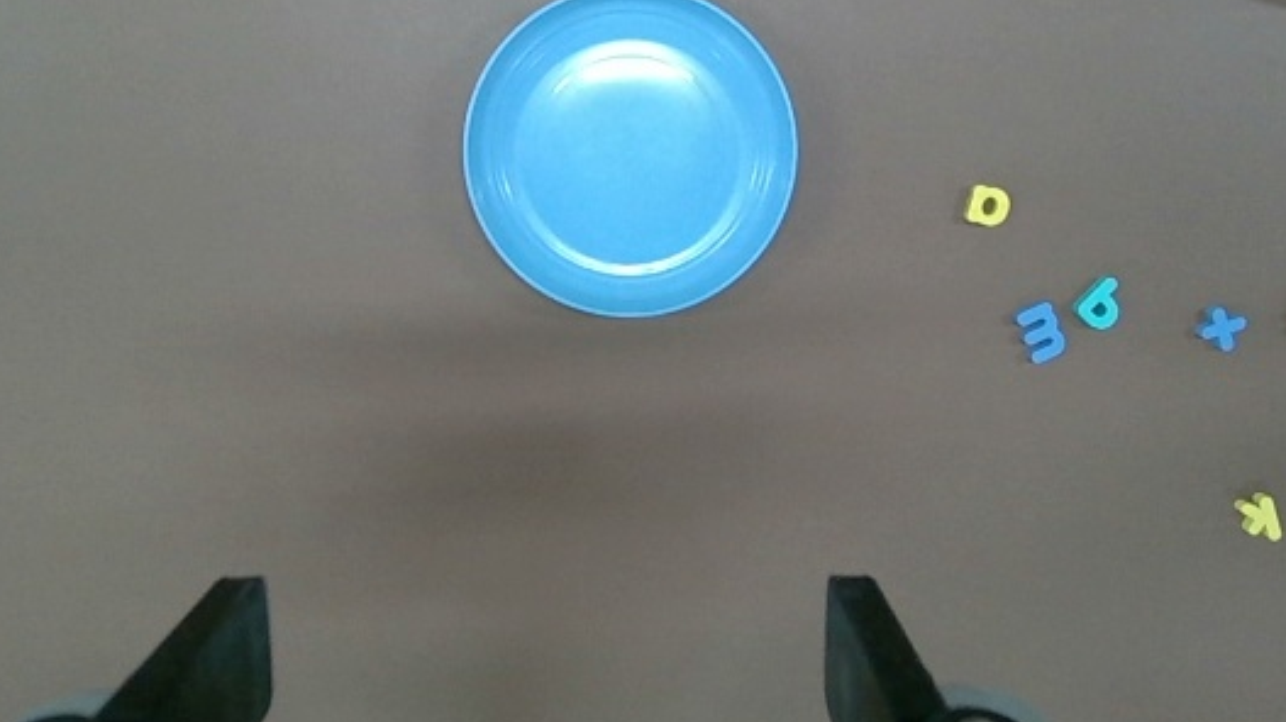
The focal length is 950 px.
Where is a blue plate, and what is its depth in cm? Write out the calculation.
Location: (630, 152)
Edges: (462, 151), (799, 151)
Size in pixels = 799 - 462 = 337 px
Physical size ≈ 19.9 cm
Distance = focal length * physical size / size in pixels = 950 * 19.9 / 337 = 56.1 cm
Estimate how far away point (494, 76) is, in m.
0.555
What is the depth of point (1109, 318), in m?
0.603
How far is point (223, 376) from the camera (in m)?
0.591
